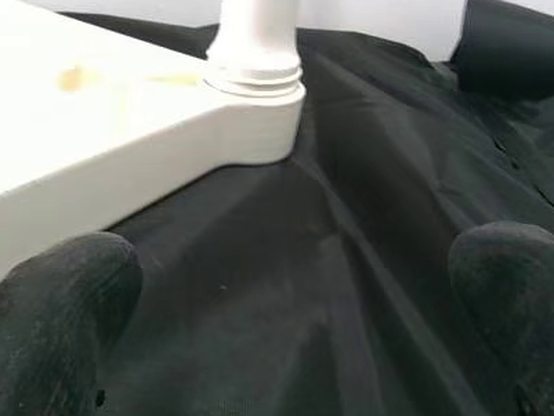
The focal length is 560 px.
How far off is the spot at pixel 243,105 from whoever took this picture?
approximately 265 mm
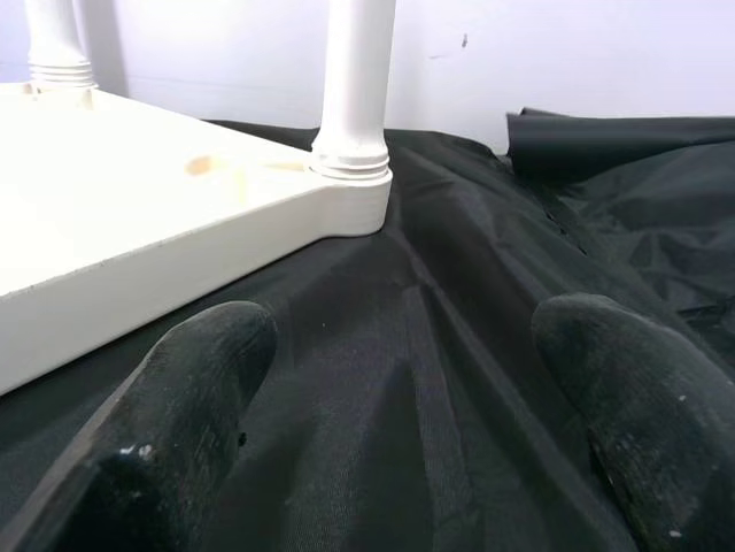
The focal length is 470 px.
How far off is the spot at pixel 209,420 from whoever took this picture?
approximately 69 mm
